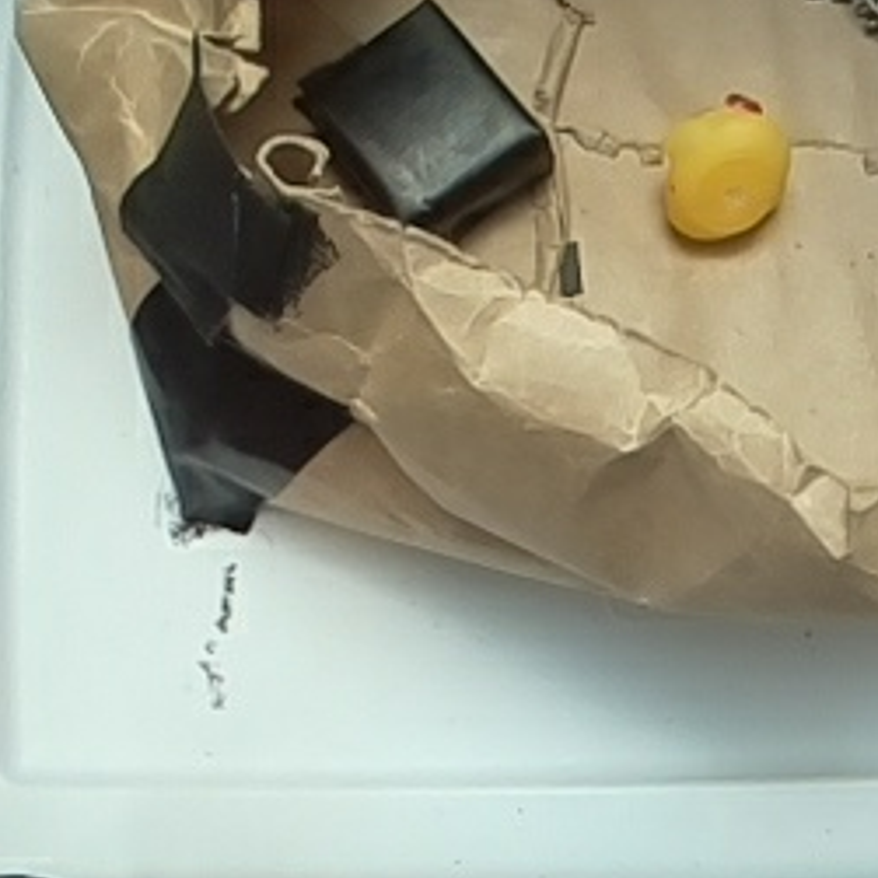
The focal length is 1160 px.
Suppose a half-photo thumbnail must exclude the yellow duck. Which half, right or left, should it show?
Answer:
left
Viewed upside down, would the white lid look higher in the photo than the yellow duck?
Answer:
yes
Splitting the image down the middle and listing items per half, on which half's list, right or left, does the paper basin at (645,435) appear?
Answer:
right
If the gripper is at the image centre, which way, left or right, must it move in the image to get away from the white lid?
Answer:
left
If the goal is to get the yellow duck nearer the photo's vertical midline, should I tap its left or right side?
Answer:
right
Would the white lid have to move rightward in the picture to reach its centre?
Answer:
no
